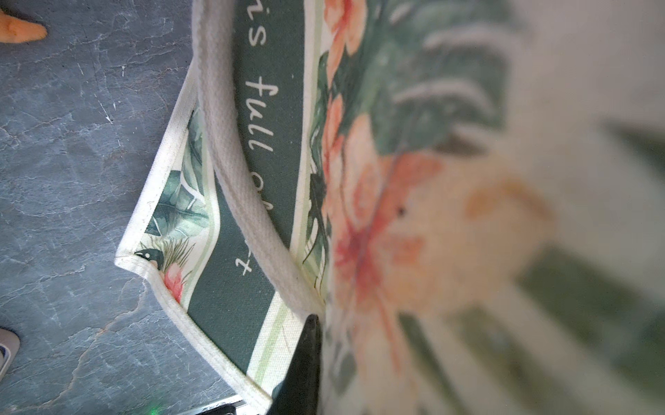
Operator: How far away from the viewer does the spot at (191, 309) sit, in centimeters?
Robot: 19.5 cm
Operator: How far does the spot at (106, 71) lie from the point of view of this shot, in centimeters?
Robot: 20.8 cm
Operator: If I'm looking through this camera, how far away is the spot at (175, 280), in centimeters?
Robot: 20.6 cm
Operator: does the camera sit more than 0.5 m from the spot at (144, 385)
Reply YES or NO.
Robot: NO
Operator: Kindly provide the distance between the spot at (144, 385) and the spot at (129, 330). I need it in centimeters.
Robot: 6.7 cm
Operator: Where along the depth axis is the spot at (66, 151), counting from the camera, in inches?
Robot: 8.2 in
